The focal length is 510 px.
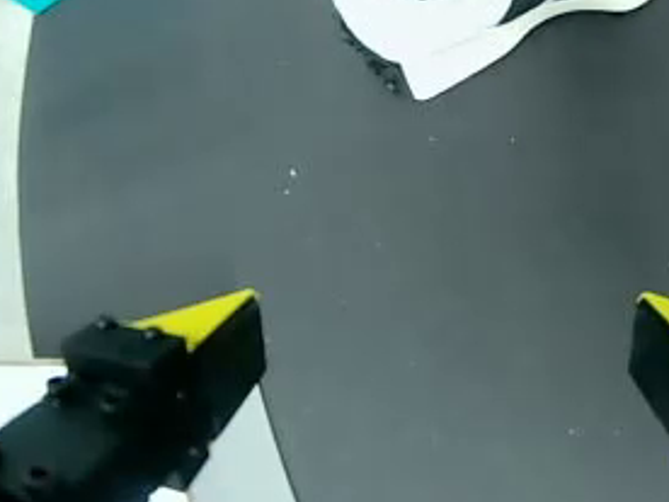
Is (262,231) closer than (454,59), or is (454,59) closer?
(454,59)

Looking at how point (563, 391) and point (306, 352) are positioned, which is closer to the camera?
point (563, 391)

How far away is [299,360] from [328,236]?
0.09 metres

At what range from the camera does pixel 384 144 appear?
1.095 feet

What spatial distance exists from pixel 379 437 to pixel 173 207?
0.765 ft

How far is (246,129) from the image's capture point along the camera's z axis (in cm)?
37.8

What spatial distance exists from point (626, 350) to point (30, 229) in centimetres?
55.3

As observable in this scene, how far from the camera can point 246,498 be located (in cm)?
30.7

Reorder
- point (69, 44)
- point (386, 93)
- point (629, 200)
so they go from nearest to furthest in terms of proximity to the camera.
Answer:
point (629, 200) → point (386, 93) → point (69, 44)

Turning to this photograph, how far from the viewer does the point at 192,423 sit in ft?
0.28

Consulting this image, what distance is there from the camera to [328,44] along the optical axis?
0.35 metres

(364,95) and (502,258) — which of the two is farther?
(364,95)

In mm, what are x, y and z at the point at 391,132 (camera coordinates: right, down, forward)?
(38, -79, 332)

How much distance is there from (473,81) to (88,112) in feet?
1.22

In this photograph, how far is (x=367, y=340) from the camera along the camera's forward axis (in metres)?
0.34

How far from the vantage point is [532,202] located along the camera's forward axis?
0.29 meters

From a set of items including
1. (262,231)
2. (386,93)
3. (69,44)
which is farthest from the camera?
(69,44)

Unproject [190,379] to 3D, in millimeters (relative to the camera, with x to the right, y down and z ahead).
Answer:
(-25, 23, 85)

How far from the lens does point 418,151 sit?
32.5cm

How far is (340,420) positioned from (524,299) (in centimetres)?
14.9

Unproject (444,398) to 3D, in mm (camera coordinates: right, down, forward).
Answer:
(66, 97, 314)

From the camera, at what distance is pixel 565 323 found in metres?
0.29

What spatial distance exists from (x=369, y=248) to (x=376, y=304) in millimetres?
37
